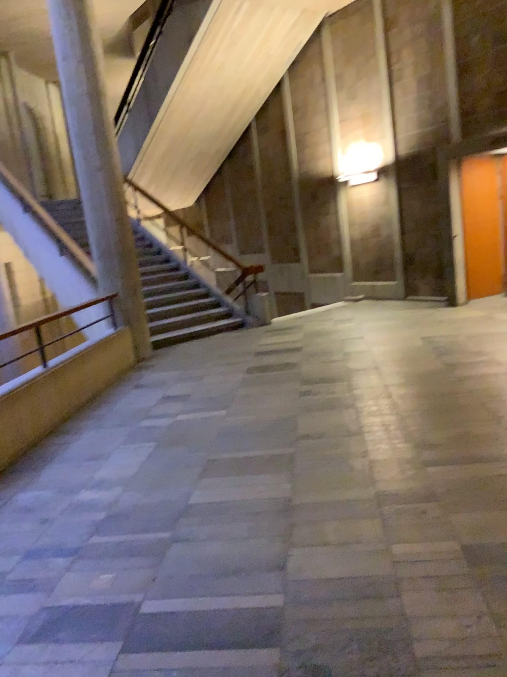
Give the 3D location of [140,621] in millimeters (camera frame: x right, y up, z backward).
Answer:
(-438, -1131, -2189)

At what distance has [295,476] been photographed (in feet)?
10.7

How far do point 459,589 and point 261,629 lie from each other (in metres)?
0.76

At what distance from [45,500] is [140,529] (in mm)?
839

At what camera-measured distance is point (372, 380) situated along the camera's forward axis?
4809 mm

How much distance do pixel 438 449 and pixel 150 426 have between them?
220cm

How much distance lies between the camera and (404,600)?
82.8 inches

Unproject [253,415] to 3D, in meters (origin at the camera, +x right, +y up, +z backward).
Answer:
(0.01, -0.65, -4.34)

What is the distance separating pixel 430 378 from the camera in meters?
4.70

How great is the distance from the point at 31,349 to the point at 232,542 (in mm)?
2940

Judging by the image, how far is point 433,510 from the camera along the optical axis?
269cm

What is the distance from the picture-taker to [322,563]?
7.87 ft

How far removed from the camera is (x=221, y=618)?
2.13m

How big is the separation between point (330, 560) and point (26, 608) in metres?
1.30

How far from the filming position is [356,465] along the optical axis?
3.30 m

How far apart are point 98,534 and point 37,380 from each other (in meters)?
2.11

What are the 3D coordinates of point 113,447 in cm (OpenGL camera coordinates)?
(-102, -85, -412)

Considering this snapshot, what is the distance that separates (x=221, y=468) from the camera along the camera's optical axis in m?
3.50
